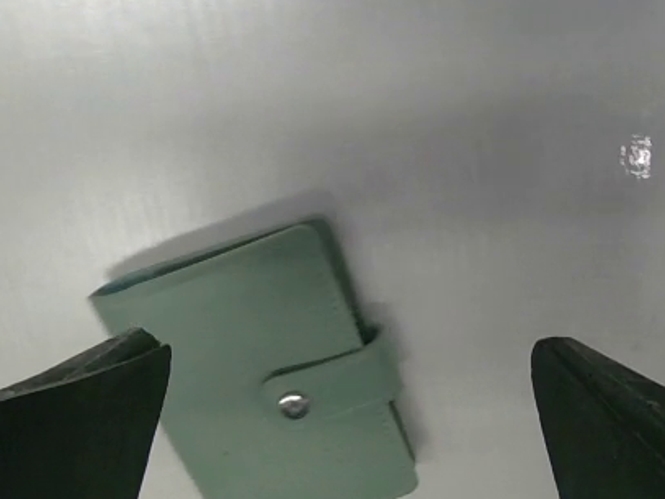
The card holder @ column 268, row 382 and the spot at column 641, row 177 are 13.7 cm apart.
In camera coordinates, the spot at column 85, row 103 has a depth of 19.1 cm.
From where the picture was taken, the card holder @ column 268, row 382 is about 20.2 cm away.
